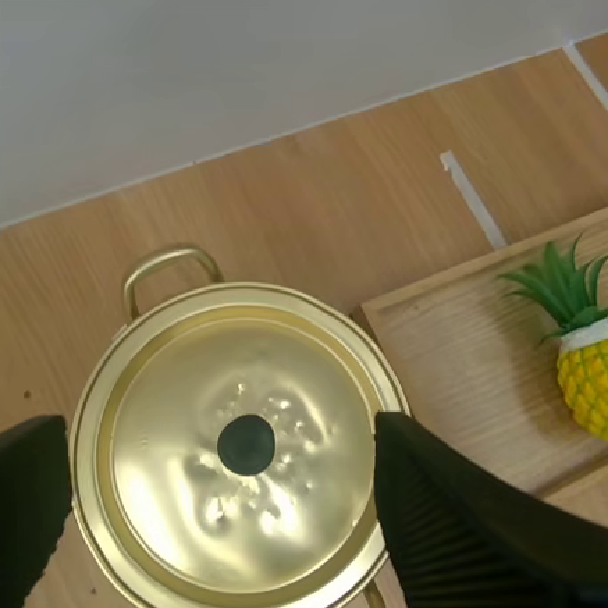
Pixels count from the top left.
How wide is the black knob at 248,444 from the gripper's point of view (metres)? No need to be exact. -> 0.03 metres
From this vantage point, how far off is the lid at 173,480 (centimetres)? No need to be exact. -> 26 centimetres
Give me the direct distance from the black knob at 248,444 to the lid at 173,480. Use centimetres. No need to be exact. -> 4 centimetres
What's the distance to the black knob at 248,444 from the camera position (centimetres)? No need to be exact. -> 26 centimetres
